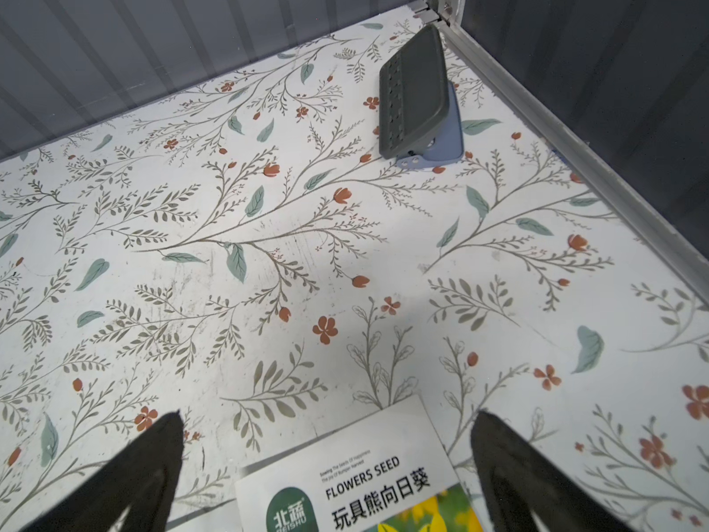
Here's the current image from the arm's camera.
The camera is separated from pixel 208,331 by 204 millimetres.
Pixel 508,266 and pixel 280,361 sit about 162 millimetres from each other.
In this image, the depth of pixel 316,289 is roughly 211 millimetres.
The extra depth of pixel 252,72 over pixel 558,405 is 170 millimetres.
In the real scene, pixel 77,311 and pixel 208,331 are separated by 117 millimetres, point to point.
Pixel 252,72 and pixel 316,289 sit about 278 millimetres from each other.
